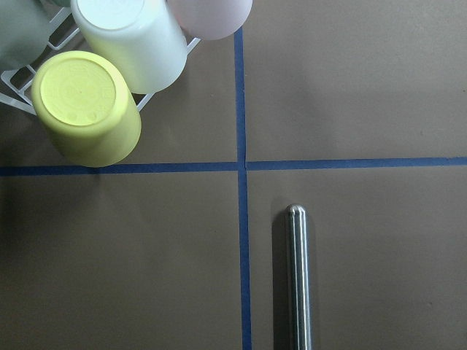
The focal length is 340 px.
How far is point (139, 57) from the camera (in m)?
0.239
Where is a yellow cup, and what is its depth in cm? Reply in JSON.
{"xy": [83, 102], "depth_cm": 21.3}
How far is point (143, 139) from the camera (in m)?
0.368
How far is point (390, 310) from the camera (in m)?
0.374
